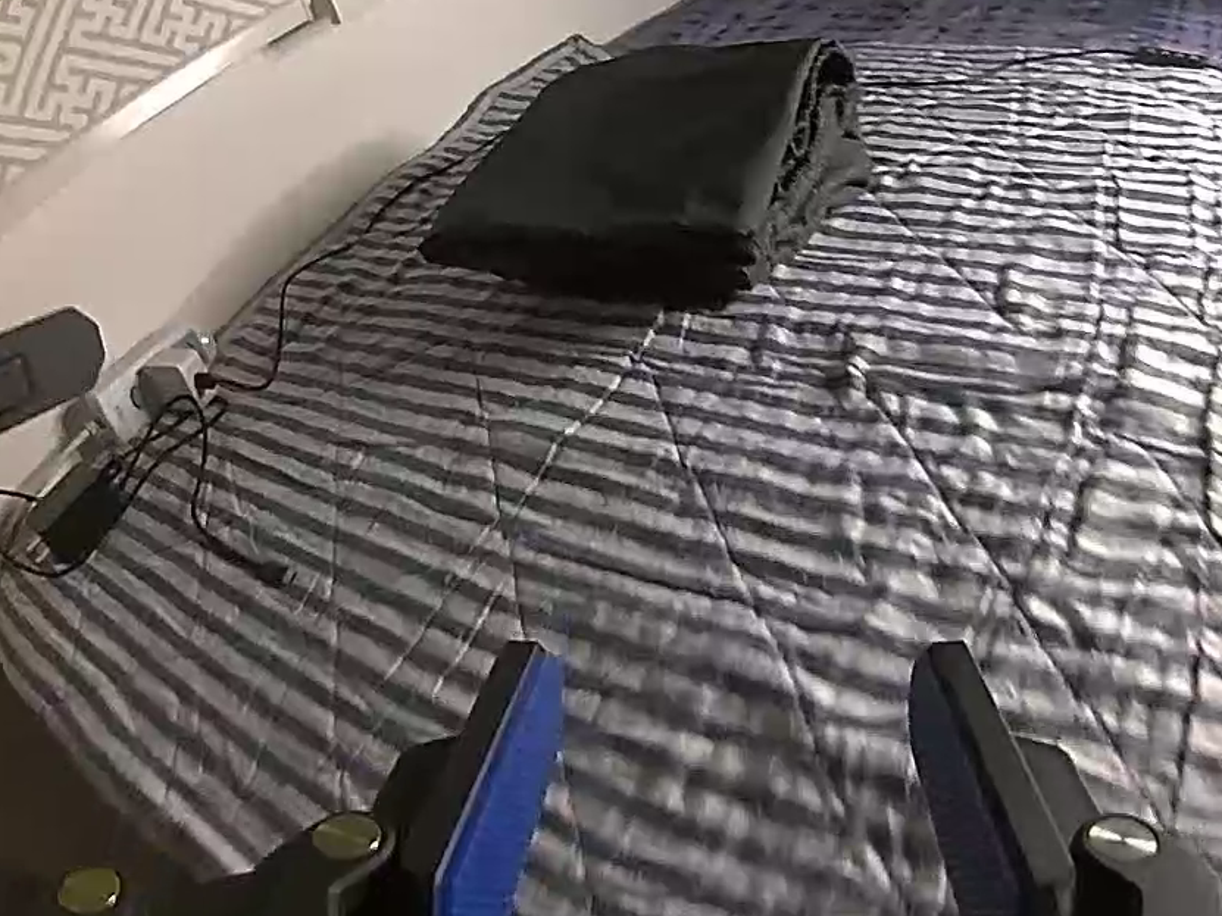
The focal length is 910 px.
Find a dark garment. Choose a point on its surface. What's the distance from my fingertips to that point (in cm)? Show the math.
Where the fingertips would meet: pixel (738, 668), depth ≈ 12.9 cm
Dark garment: pixel (656, 177), depth ≈ 56.6 cm
Ahead = object depth − fingertip depth = 56.6 − 12.9 = 43.7 cm
Right of the fingertips ≈ -4.9 cm
Down from the fingertips ≈ -19.2 cm
Straight-line distance = √(ahead² + right² + down²) = √(43.7² + (-4.9)² + (-19.2)²) = 48.0 cm
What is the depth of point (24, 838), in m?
0.376
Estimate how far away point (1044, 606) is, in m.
0.363
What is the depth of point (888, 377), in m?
0.493
